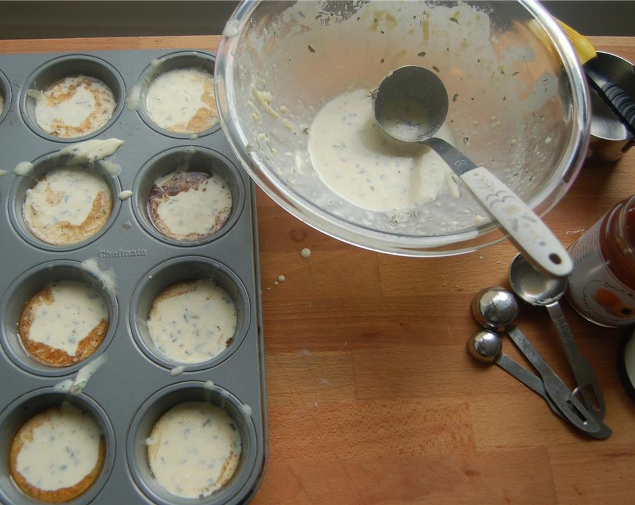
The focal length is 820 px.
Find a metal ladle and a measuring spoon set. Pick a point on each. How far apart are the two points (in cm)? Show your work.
Metal ladle: pixel (421, 121), depth ≈ 53.2 cm
Measuring spoon set: pixel (546, 380), depth ≈ 48.9 cm
Difference across the image ≈ 17.5 cm
Depth difference = 53.2 − 48.9 = 4.3 cm
Distance = √(difference across the image² + depth difference²) = √(17.5² + 4.3²) = 18.0 cm
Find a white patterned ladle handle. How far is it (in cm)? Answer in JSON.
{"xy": [519, 222], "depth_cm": 41.1}
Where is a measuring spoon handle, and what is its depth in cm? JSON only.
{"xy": [578, 364], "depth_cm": 48.8}
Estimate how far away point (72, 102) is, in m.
0.553
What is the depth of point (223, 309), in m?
0.508
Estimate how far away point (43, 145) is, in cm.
52.4
